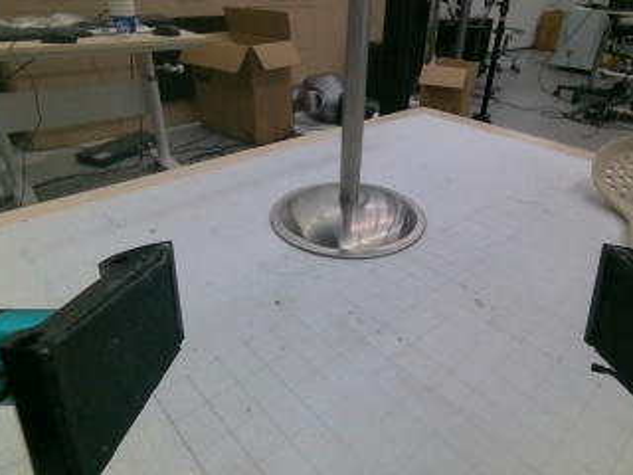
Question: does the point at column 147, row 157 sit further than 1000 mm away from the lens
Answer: Yes

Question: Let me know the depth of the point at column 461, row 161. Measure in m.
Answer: About 0.555 m

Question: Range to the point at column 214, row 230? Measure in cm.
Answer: About 39.9 cm

